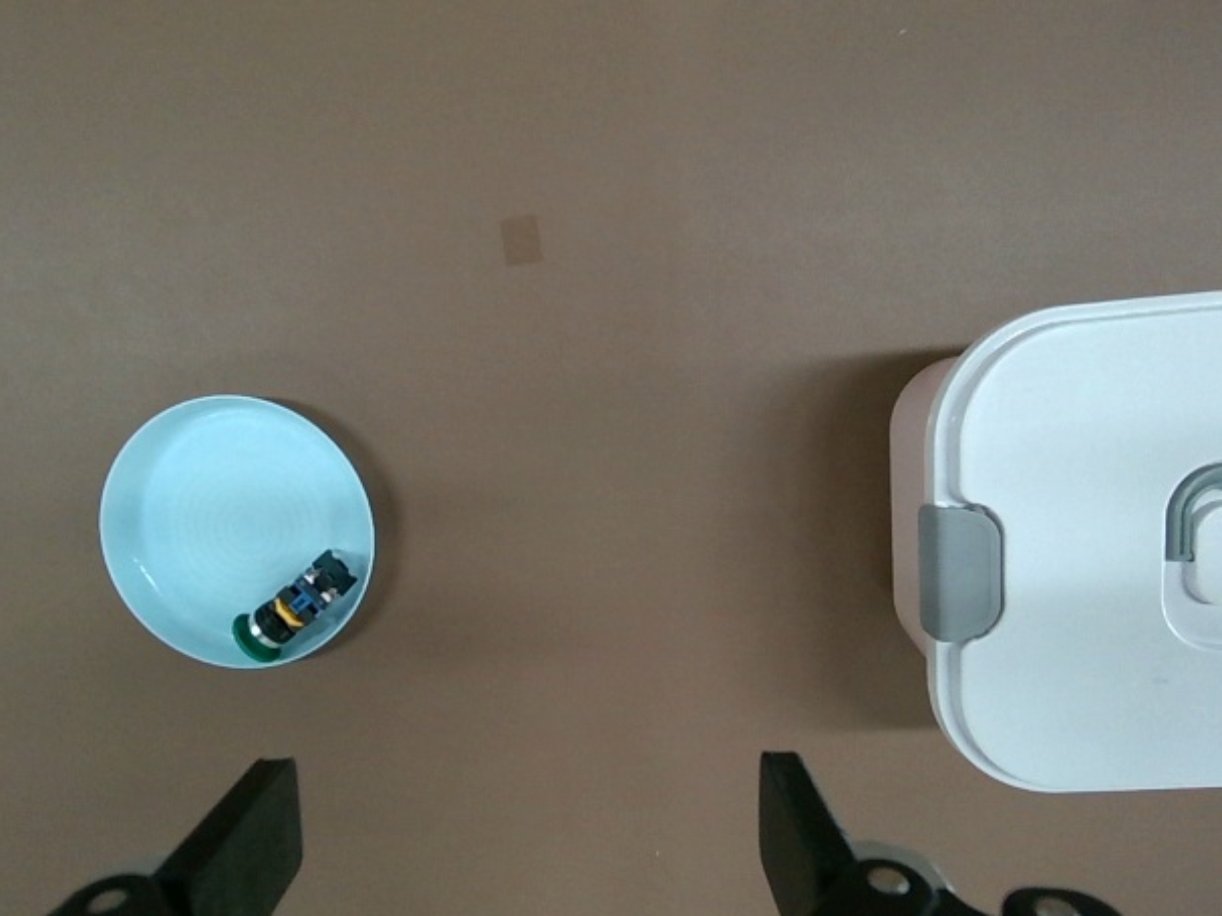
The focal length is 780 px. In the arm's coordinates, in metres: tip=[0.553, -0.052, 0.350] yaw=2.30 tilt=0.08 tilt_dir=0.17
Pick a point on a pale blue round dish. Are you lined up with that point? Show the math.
Pale blue round dish: pixel (230, 494)
Where the gripper would land: (591, 483)
Offset right in the image ≈ -0.246 m
Offset up in the image ≈ -0.005 m
Image right, in the arm's axes = (cos(yaw), sin(yaw)) = (cos(2.30), sin(2.30)) = (-0.666, 0.746)
Image up, in the arm's axes = (-sin(yaw), cos(yaw)) = (-0.746, -0.666)
Move = offset right · image right + offset up · image up = -0.246 · (-0.666, 0.746) + (-0.005) · (-0.746, -0.666) = (0.168, -0.180) m
New position = tip + move = (0.553, -0.052) + (0.168, -0.180) = (0.721, -0.232) m
Distance to move = √(0.168² + (-0.180)²) = 0.246 m
Lined up (within 0.02 m)? 0.246 ≥ 0.02, so no
